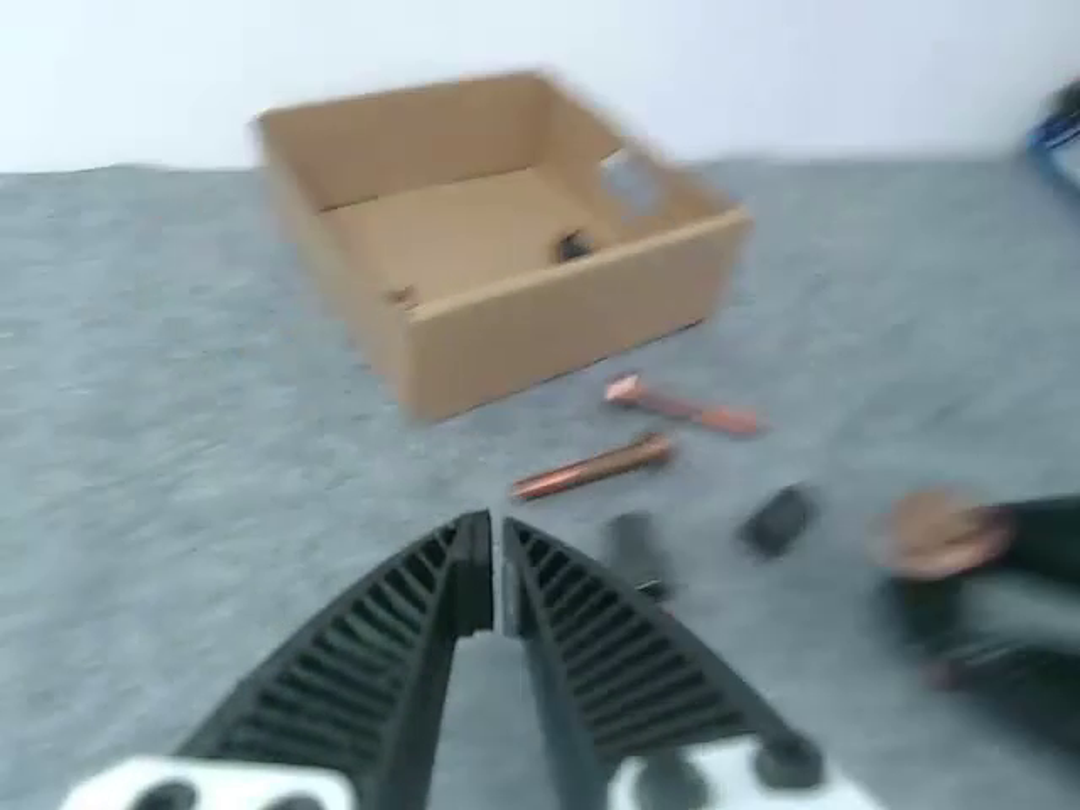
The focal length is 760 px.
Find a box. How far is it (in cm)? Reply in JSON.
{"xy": [429, 201], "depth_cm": 47.5}
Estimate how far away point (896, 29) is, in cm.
53.3
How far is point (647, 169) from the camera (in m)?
0.438
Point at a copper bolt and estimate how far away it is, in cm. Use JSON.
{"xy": [653, 448], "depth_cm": 33.4}
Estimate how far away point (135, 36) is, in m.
0.415
